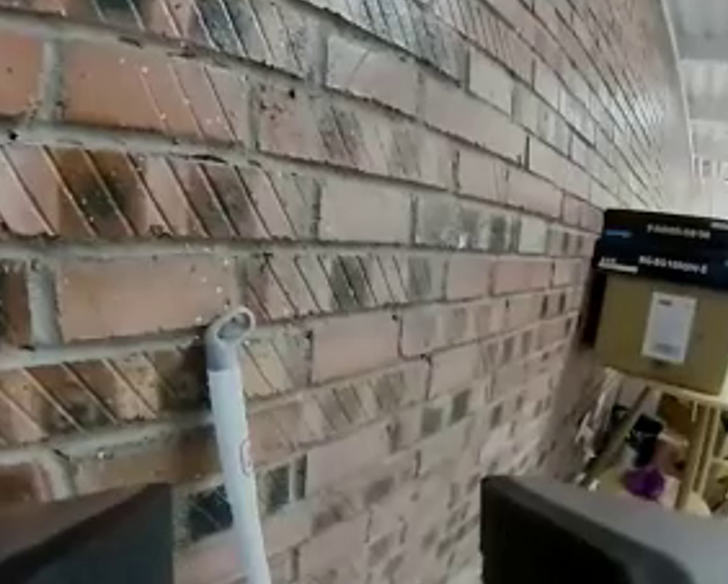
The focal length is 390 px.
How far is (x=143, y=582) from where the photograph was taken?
0.061 meters

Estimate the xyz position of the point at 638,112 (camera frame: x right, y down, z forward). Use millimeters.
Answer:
(950, -606, 1137)

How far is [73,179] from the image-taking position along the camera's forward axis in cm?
17.1

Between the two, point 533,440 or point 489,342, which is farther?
point 533,440

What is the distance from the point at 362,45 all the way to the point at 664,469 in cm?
177.8

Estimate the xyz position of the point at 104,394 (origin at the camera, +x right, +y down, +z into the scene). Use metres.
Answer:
(-0.156, 0.063, 0.203)

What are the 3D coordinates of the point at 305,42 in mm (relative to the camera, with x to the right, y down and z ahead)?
(-40, -182, 254)

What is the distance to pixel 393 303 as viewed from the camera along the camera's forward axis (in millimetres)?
378

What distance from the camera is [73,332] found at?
185mm

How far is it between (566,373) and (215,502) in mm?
886

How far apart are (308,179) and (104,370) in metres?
0.191

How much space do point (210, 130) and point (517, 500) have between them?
0.793ft

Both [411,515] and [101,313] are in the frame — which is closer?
[101,313]

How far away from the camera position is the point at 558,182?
64.0 centimetres

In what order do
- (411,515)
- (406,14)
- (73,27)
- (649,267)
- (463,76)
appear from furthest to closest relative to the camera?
(649,267)
(411,515)
(463,76)
(406,14)
(73,27)

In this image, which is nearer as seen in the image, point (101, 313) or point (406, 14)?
point (101, 313)

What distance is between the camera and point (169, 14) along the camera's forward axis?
7.25 inches

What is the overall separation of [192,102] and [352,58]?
0.466 feet

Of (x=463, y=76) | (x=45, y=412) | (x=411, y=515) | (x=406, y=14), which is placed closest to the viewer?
(x=45, y=412)

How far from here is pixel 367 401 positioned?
0.380 meters

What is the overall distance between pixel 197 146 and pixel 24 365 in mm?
164

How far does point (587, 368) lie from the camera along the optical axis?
3.509ft

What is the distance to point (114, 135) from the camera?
7.15 inches
